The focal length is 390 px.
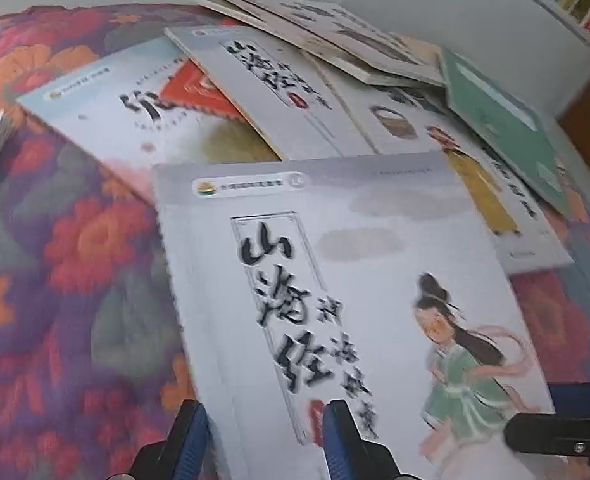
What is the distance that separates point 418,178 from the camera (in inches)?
8.70

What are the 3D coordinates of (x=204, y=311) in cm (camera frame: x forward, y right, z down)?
(14.3, -3.4, 2.7)

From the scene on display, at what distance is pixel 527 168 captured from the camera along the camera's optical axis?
1.040 feet

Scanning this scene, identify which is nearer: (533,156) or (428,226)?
(428,226)

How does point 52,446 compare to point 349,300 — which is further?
point 349,300

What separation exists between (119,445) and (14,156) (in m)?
0.16

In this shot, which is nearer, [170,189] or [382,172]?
[170,189]

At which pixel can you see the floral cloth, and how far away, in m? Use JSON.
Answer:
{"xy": [64, 293], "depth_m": 0.131}

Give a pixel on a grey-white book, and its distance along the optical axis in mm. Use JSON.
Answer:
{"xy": [330, 300], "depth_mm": 160}

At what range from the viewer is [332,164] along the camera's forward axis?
0.20 meters

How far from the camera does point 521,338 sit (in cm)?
17.8

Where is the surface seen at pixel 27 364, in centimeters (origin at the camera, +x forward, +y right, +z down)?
(11.0, -9.6, 4.1)

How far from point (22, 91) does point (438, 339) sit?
281 millimetres

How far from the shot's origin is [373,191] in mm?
202

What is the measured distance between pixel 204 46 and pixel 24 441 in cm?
26.5

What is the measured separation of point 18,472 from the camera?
0.09 m

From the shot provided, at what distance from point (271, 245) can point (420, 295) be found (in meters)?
0.07

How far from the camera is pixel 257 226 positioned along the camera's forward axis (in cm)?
17.0

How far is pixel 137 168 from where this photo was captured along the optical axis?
17.8 cm
